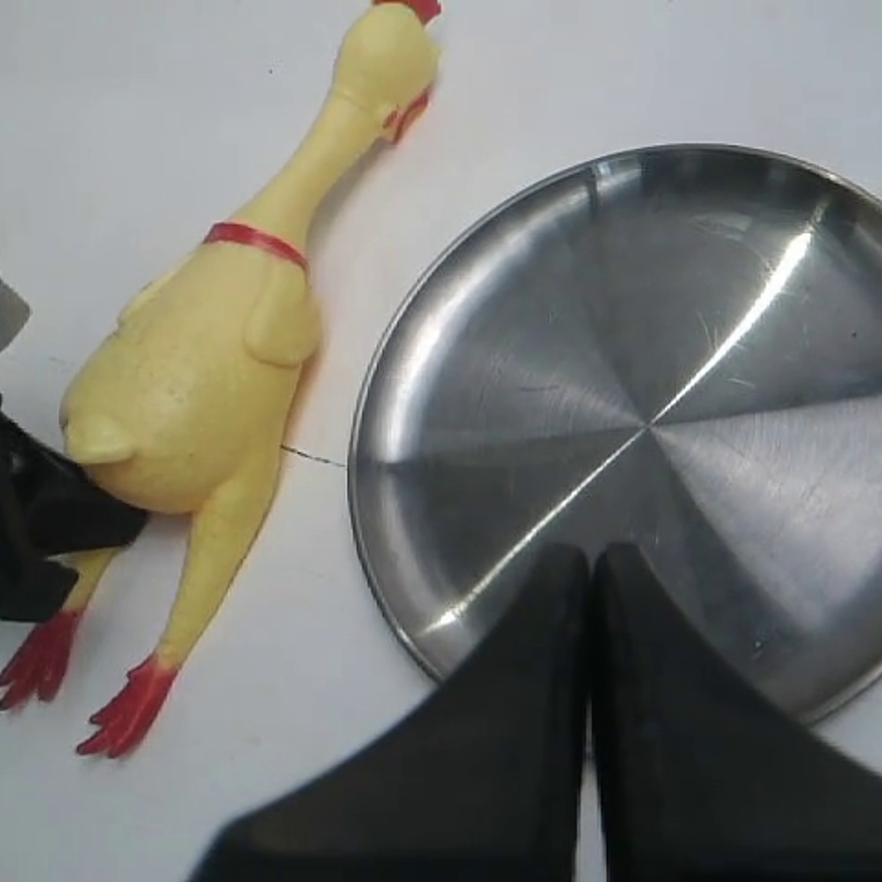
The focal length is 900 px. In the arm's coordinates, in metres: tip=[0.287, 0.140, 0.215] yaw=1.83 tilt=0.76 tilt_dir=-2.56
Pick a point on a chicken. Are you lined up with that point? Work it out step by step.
Chicken: pixel (193, 368)
Where the gripper would land if lowered straight down: (751, 714)
Error right in the image ≈ -0.217 m
Error up in the image ≈ 0.135 m
Image right, in the arm's axes = (cos(yaw), sin(yaw)) = (cos(1.83), sin(1.83)) = (-0.256, 0.967)
Image up, in the arm's axes = (-sin(yaw), cos(yaw)) = (-0.967, -0.256)
Move = error right × image right + error up × image up = -0.217 × (-0.256, 0.967) + 0.135 × (-0.967, -0.256) = (-0.075, -0.244) m
New position = tip + move = (0.287, 0.140) + (-0.075, -0.244) = (0.212, -0.104) m
Distance to move = √((-0.075)² + (-0.244)²) = 0.255 m
Lined up (within 0.02 m)? 0.255 ≥ 0.02, so no
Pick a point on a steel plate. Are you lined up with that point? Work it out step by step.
Steel plate: pixel (724, 368)
Where the gripper would land if lowered straight down: (751, 714)
Error right in the image ≈ -0.004 m
Error up in the image ≈ 0.142 m
Image right, in the arm's axes = (cos(yaw), sin(yaw)) = (cos(1.83), sin(1.83)) = (-0.256, 0.967)
Image up, in the arm's axes = (-sin(yaw), cos(yaw)) = (-0.967, -0.256)
Move = error right × image right + error up × image up = -0.004 × (-0.256, 0.967) + 0.142 × (-0.967, -0.256) = (-0.136, -0.040) m
New position = tip + move = (0.287, 0.140) + (-0.136, -0.040) = (0.151, 0.100) m
Distance to move = √((-0.136)² + (-0.040)²) = 0.142 m
Lined up (within 0.02 m)? 0.142 ≥ 0.02, so no
